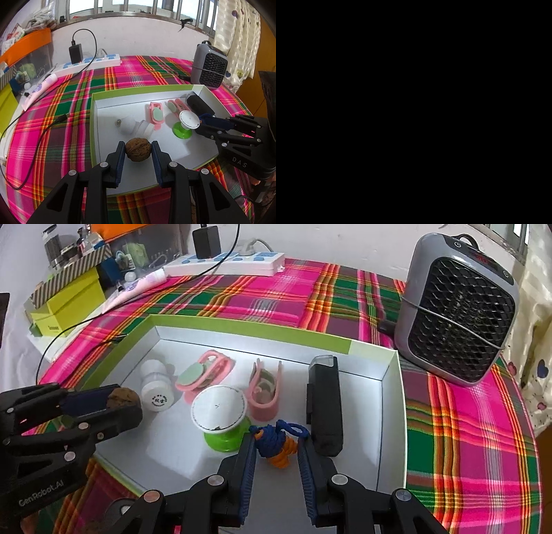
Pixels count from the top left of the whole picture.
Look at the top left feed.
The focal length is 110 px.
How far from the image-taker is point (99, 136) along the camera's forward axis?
14.4 centimetres

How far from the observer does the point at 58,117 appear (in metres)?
0.150

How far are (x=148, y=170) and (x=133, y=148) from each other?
1.48 inches

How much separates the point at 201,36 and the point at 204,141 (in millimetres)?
658

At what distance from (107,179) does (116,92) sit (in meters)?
0.131

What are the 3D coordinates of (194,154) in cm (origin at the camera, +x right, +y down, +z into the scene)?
(8.4, 5.6, 13.4)

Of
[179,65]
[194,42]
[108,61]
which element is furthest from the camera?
[194,42]

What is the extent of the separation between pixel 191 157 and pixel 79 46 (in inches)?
16.07

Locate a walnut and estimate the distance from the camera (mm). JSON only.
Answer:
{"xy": [138, 151], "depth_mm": 107}

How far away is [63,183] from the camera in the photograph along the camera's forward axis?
0.159ft

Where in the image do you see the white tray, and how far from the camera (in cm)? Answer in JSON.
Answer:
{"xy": [203, 90], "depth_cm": 20.9}

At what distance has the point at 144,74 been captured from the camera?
283mm

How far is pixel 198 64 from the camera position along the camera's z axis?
0.705ft

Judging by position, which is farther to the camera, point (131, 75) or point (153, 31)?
point (153, 31)

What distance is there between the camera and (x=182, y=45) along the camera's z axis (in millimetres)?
463

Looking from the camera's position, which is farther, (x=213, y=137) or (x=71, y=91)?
(x=71, y=91)

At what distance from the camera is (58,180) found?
0.305ft

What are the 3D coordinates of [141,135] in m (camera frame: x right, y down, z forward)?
(0.004, 0.022, 0.128)

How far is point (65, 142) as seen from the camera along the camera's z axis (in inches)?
5.24
